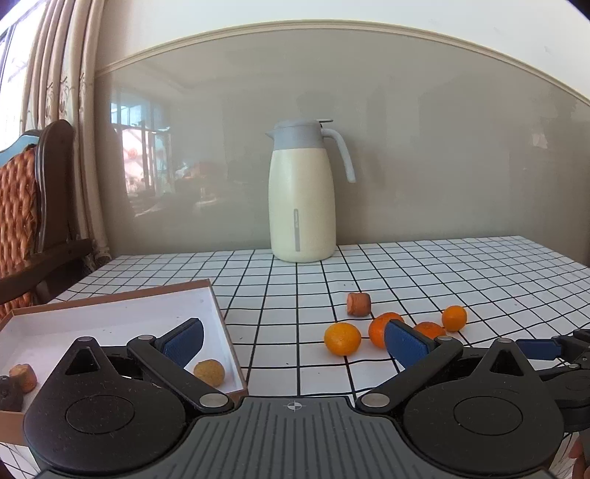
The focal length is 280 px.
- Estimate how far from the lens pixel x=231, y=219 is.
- 63.9 cm
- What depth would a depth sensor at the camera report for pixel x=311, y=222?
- 50.0 cm
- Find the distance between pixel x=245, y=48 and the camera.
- 51.8 cm
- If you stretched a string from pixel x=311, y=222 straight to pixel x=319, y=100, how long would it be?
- 30.0 cm
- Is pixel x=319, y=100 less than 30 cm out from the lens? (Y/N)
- N
